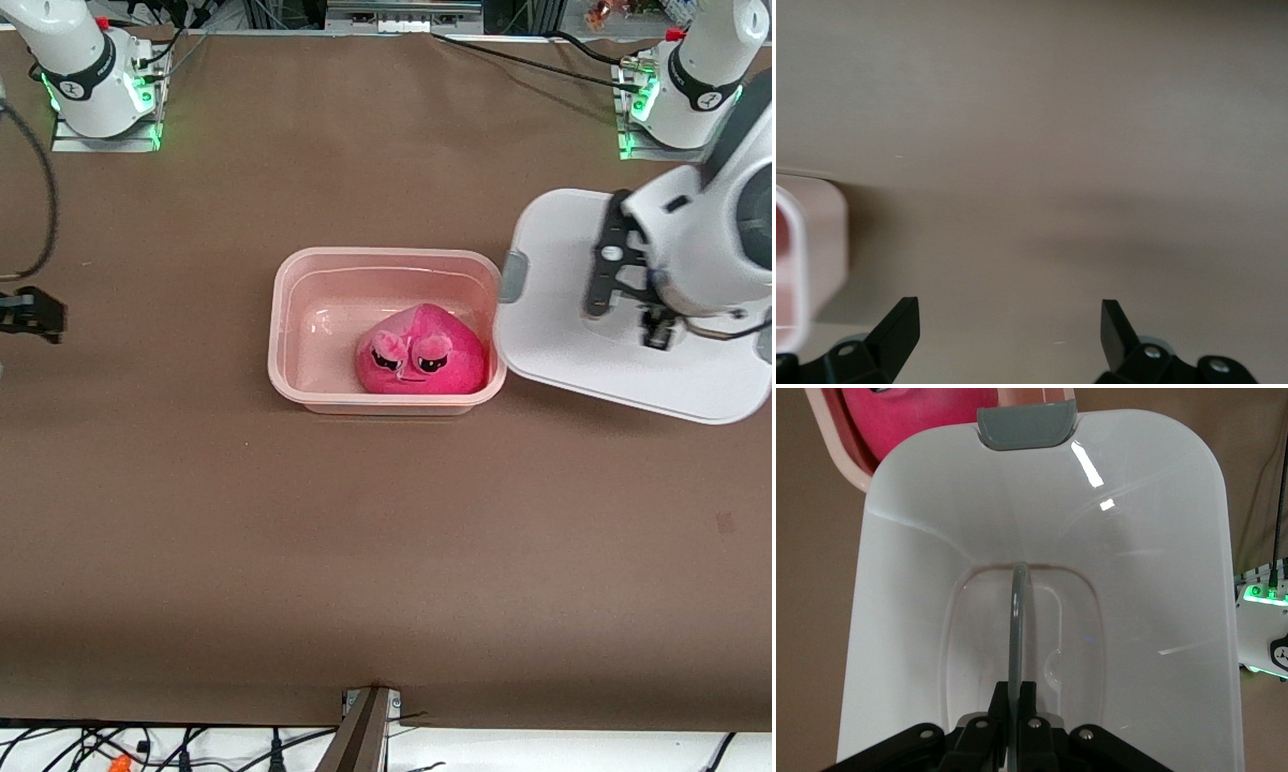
<question>distance left right from fingers to the box at (808, 256) in centimetres?</question>
<answer>25.6 to the left</answer>
<question>What is the depth gap between the gripper fingertips and the box at (808, 256), along the approach direction only in centimetres? Leave out the unit.</question>
<answer>20.1</answer>
